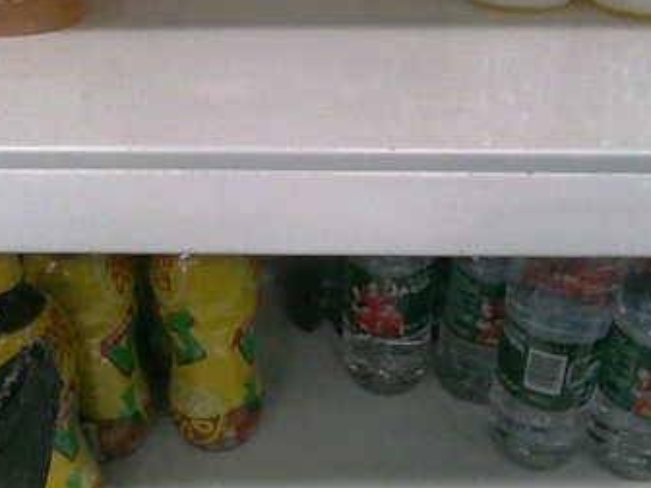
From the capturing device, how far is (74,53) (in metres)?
0.336

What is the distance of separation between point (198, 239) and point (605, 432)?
0.364 m

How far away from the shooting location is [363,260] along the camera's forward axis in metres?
0.527

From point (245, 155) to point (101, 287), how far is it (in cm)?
22.7

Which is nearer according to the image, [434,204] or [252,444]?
[434,204]

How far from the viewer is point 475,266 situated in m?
0.522

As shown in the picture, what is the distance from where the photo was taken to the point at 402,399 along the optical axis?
0.588 metres

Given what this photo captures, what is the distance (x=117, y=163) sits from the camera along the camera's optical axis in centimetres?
25.5

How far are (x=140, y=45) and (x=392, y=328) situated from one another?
28.5 cm

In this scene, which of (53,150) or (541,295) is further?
(541,295)

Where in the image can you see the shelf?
[287, 105]

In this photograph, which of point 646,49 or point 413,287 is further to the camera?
point 413,287

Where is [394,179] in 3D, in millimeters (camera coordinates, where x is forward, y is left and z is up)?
(256, -22, 22)

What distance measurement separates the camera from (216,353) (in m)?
0.488

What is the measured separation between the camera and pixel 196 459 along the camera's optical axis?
537 mm

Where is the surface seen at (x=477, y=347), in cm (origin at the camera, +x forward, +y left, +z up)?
(55.1, -10.5, -7.2)

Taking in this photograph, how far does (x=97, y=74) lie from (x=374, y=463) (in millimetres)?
339

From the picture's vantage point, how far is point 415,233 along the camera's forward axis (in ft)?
0.867
